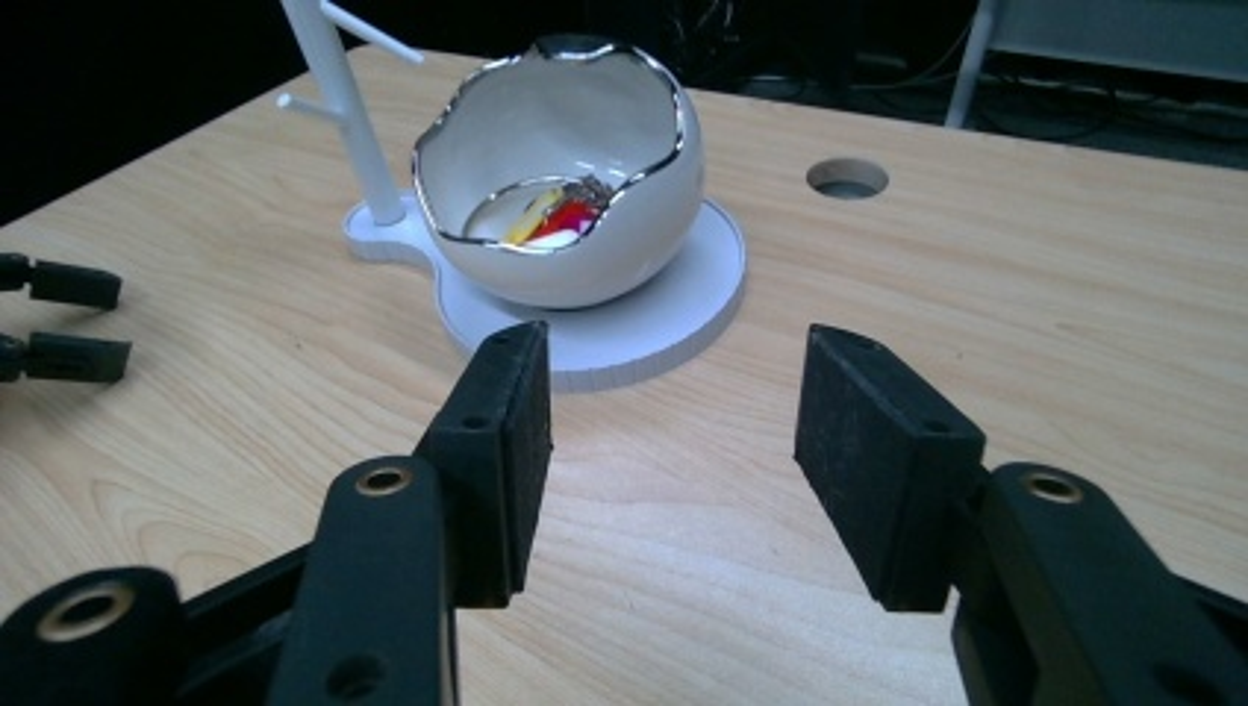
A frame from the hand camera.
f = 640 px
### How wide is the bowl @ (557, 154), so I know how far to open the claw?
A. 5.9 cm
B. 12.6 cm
B

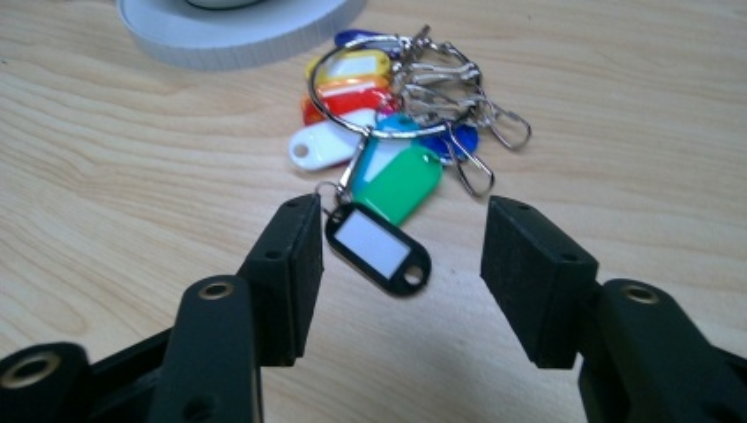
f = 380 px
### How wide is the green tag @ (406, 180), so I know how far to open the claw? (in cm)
2.1 cm.

